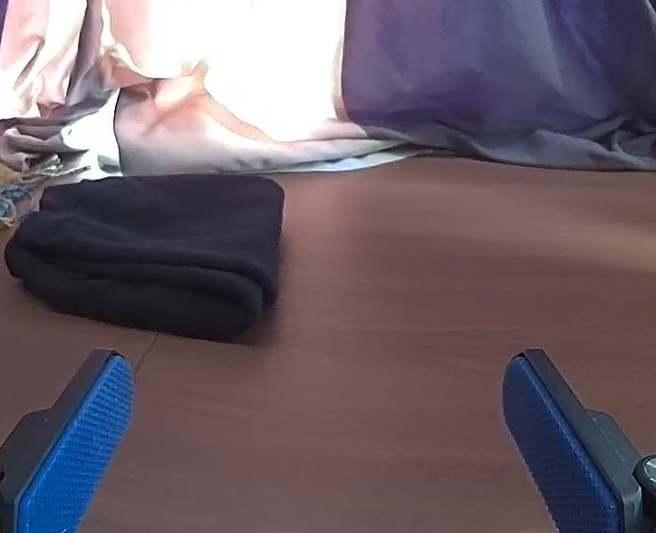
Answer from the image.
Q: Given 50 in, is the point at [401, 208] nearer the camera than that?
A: Yes
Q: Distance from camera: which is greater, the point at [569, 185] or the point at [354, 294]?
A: The point at [569, 185], I'd say.
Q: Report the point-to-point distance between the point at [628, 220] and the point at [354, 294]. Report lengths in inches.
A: Roughly 13.4 in in a straight line.
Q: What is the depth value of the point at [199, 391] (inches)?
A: 16.1 in.
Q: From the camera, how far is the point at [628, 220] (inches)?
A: The depth is 23.0 in.
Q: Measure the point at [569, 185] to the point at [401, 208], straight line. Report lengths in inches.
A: Roughly 8.9 in.
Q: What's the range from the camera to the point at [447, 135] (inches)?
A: The depth is 28.3 in.
